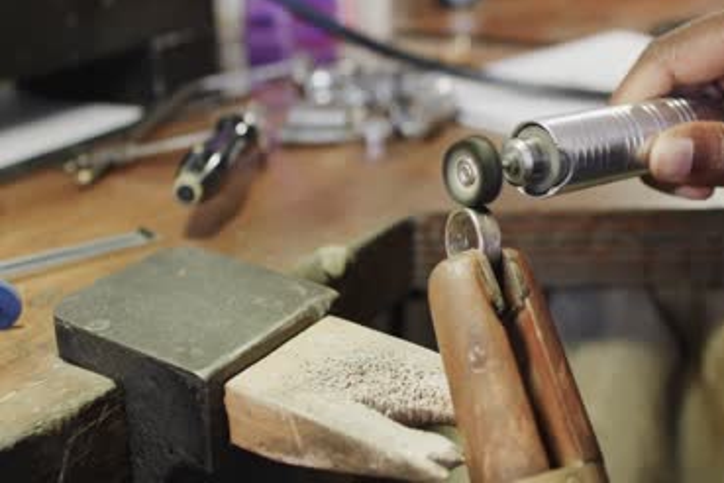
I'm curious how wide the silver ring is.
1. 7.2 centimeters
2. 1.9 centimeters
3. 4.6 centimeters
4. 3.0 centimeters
2
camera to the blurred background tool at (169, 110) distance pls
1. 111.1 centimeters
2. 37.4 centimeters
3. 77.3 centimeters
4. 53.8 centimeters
3
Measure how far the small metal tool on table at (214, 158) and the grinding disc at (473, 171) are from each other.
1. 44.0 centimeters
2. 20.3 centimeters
2
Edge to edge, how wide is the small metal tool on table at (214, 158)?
1.8 centimeters.
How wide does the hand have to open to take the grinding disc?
2.3 centimeters.
